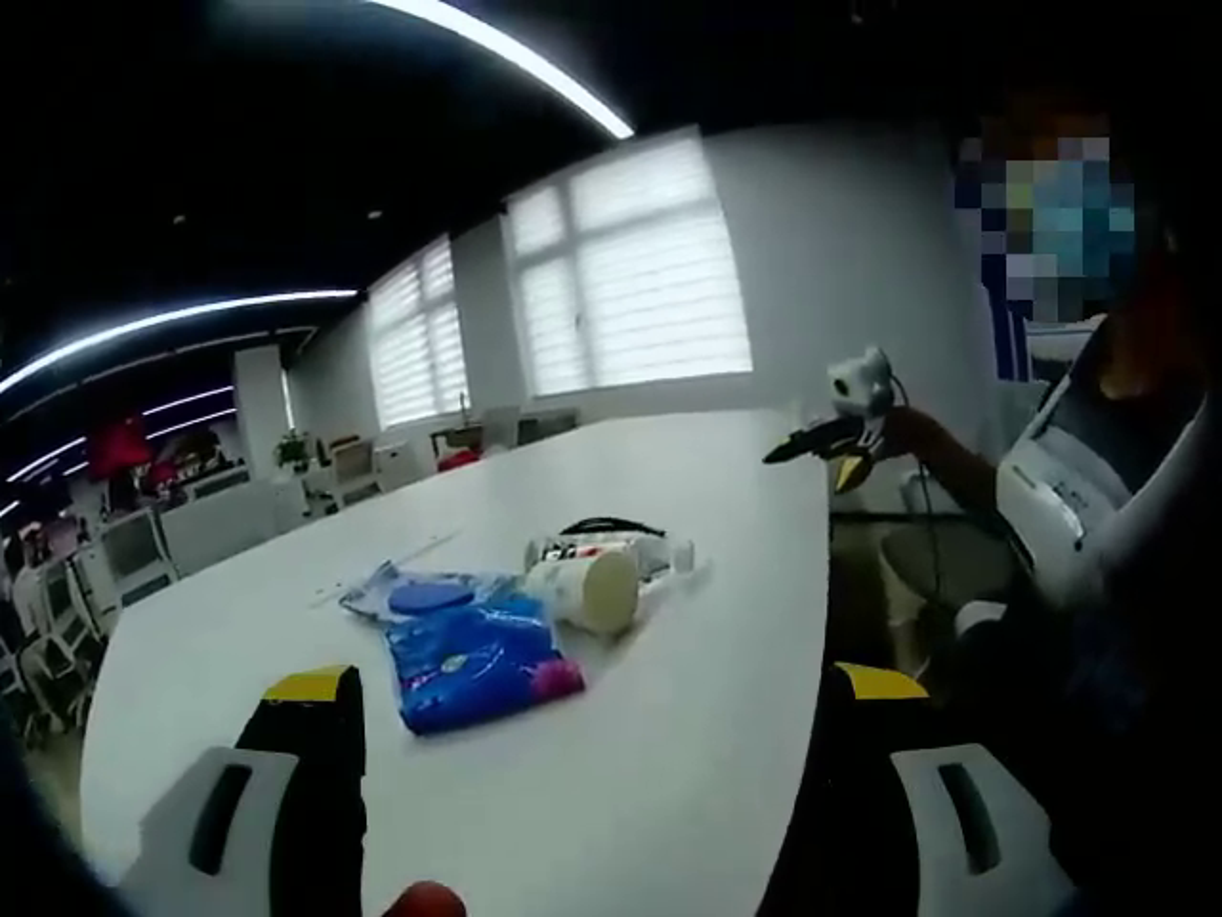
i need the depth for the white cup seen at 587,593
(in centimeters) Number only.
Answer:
30.8
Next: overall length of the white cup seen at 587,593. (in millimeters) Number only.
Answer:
99
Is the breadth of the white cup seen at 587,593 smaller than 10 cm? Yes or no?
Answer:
yes
